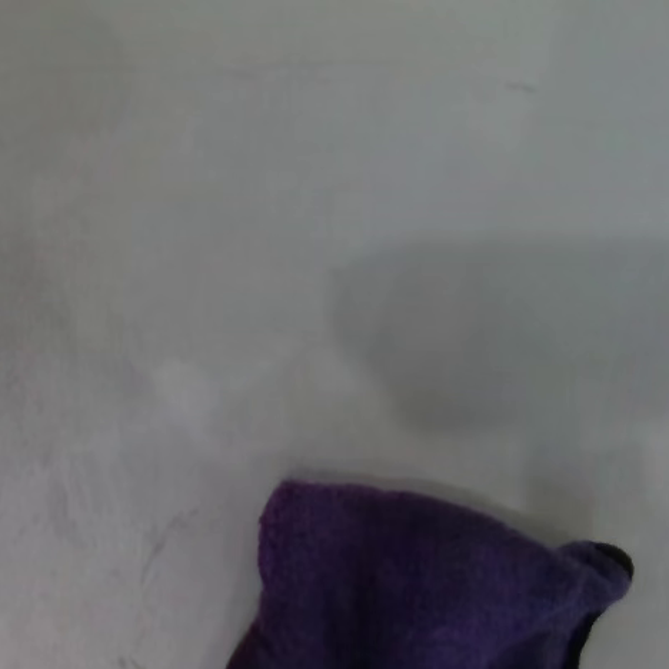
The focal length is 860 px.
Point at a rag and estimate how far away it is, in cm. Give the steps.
Location: (423, 591)
Opposite edges: (262, 582), (631, 582)
Size in the image = 631 - 262 = 369 px
Actual size ≈ 8.4 cm
Distance from the camera = focal length × actual size / size in the image = 860 × 8.4 / 369 = 19.6 cm
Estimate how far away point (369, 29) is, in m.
0.25
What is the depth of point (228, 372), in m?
0.22
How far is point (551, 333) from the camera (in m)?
0.23
